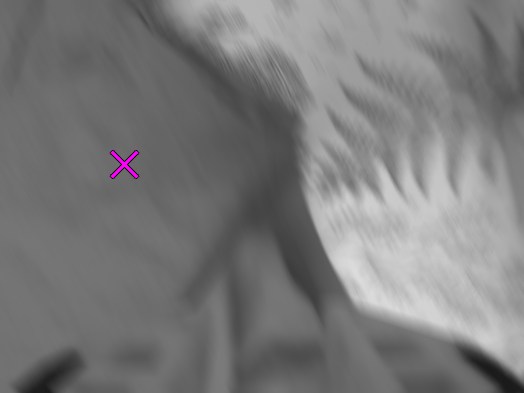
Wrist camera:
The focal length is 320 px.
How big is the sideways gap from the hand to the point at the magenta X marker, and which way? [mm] left 90 millimetres
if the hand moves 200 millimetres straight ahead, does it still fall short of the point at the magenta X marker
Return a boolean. false
